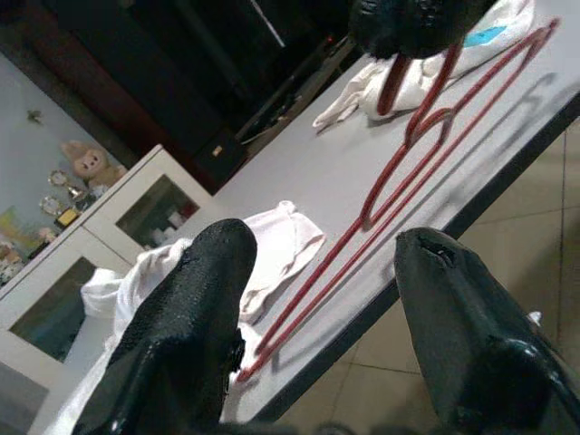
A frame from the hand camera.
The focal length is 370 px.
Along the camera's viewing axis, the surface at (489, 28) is 44.4 centimetres out.
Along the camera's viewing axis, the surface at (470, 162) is 30.8 centimetres out.
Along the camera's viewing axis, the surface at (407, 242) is 9.8 centimetres out.
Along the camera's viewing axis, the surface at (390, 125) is 49.1 centimetres out.
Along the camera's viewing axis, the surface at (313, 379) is 27.3 centimetres out.
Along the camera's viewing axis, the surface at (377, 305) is 27.2 centimetres out.
